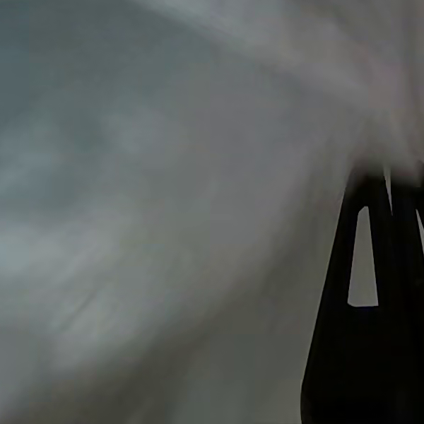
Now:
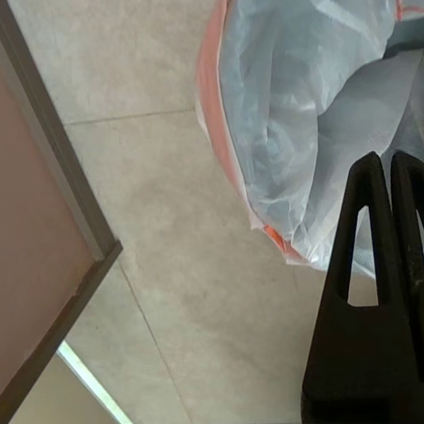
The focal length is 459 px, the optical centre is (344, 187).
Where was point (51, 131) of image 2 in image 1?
out of view
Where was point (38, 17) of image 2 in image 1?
out of view
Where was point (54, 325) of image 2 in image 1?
out of view
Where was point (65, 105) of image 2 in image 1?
out of view
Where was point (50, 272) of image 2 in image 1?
out of view
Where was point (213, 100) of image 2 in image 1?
out of view
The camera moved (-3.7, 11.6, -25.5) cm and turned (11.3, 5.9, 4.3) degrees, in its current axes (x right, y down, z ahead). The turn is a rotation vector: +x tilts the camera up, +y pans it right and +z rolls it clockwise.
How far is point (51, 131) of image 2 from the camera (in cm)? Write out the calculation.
In image 1: out of view, so can't triangulate
Depth ≈ 52.6 cm
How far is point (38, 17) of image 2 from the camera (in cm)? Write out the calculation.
In image 1: out of view, so can't triangulate
Depth ≈ 48.9 cm
